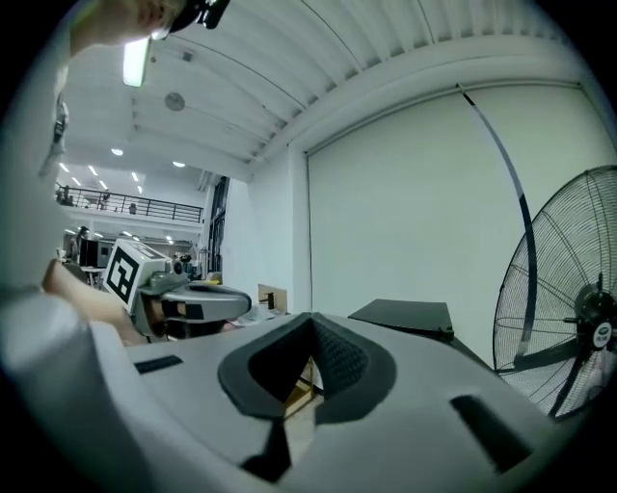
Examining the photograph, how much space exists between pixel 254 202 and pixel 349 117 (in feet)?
5.32

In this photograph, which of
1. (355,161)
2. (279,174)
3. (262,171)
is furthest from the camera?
(262,171)

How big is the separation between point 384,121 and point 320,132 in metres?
0.66

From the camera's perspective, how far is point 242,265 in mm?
2093

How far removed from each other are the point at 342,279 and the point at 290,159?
1373 millimetres

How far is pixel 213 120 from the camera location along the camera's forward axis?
4.210ft

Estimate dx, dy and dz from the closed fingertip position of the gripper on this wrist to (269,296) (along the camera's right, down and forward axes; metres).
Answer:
(-0.369, 0.464, 1.261)

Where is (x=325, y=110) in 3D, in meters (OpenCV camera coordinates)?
(0.176, -1.324, 1.140)

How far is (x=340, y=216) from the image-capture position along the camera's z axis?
4.234 ft

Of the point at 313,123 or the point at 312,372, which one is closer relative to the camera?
the point at 312,372

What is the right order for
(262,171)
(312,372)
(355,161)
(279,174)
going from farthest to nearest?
(262,171)
(279,174)
(355,161)
(312,372)

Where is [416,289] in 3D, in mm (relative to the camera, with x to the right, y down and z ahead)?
(726, 304, 814)

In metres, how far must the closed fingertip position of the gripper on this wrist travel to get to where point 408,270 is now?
1.04

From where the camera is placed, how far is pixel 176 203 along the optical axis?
18.677 ft

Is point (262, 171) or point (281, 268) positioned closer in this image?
point (281, 268)

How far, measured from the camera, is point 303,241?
4.699 ft

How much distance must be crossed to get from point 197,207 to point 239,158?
20.970 ft

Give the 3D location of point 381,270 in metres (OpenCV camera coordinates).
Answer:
(0.543, 0.195, 1.001)

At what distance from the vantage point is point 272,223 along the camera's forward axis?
1626mm

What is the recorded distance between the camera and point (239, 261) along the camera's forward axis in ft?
7.20

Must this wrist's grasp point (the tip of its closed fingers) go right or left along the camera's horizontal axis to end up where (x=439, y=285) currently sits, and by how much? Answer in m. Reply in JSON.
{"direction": "right", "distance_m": 0.837}

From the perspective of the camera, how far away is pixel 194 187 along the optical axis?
6.30m

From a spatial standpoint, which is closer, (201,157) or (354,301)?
(354,301)

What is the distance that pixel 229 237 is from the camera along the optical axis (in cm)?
265.0

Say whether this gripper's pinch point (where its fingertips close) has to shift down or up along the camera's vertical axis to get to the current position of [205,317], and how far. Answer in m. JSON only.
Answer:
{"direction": "down", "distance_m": 0.027}

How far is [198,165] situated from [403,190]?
2.56m

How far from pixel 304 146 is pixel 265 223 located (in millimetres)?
1046
